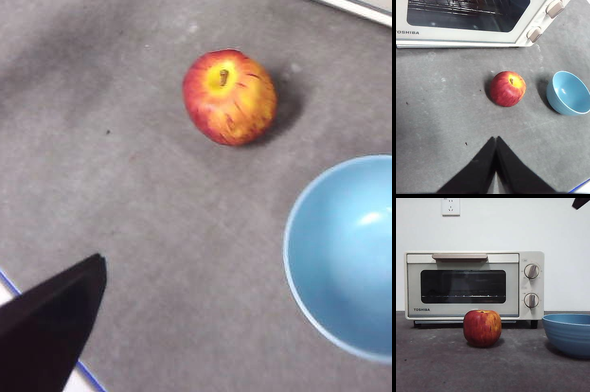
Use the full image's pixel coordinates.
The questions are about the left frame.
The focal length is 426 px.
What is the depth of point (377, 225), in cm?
30.7
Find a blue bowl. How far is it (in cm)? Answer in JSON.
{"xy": [390, 254], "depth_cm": 29.9}
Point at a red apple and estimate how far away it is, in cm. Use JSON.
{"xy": [230, 96], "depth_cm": 31.9}
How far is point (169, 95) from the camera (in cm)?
41.1
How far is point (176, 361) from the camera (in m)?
0.31
